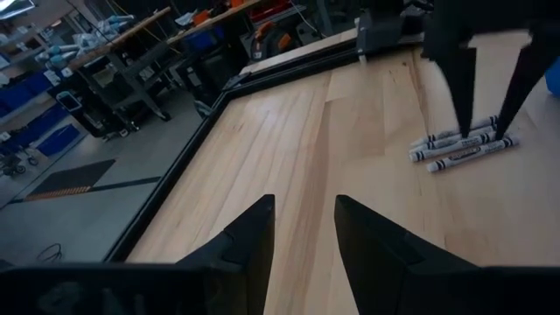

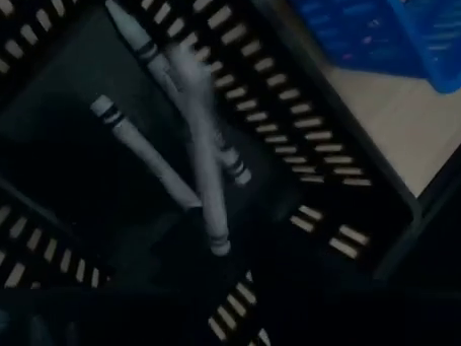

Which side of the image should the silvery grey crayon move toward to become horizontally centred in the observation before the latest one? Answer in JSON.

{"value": "left"}

